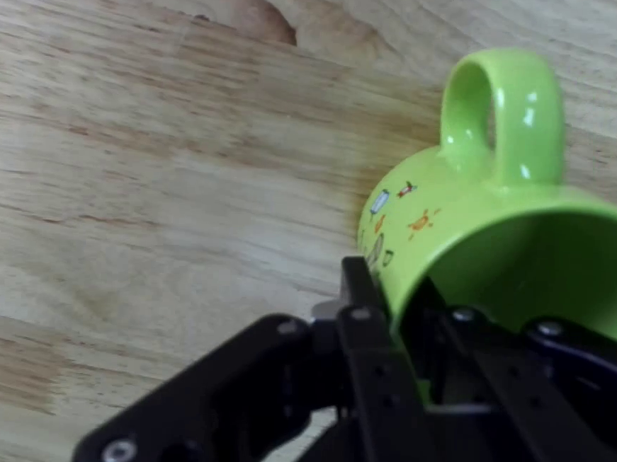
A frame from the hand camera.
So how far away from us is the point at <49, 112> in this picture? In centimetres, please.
21.1 centimetres
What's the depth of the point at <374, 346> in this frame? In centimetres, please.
11.1 centimetres
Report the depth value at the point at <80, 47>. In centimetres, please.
20.3 centimetres
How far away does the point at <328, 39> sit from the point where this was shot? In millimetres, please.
205 millimetres
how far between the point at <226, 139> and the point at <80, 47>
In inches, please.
2.6 inches
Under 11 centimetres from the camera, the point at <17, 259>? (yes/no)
No
